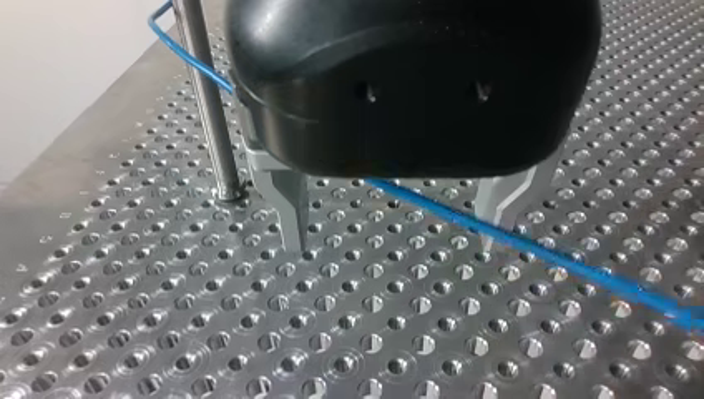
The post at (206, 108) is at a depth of 24.1 cm.
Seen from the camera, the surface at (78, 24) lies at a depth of 116.1 cm.
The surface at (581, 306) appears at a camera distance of 20.7 cm.
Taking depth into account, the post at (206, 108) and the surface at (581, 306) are 18.9 cm apart.
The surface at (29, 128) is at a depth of 134.5 cm.
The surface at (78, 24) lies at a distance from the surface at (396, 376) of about 127.7 cm.
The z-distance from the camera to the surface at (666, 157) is 29.3 cm.
